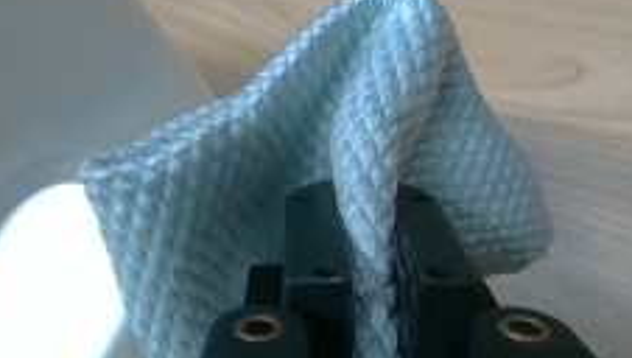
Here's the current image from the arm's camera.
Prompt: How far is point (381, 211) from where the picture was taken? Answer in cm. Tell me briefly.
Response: In this image, the depth of point (381, 211) is roughly 9.3 cm.

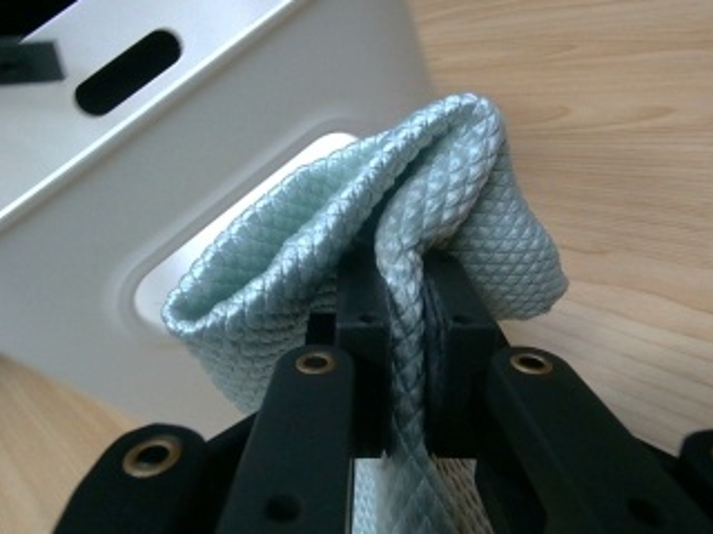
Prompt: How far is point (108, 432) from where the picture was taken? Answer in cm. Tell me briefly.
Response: In this image, the depth of point (108, 432) is roughly 26.4 cm.

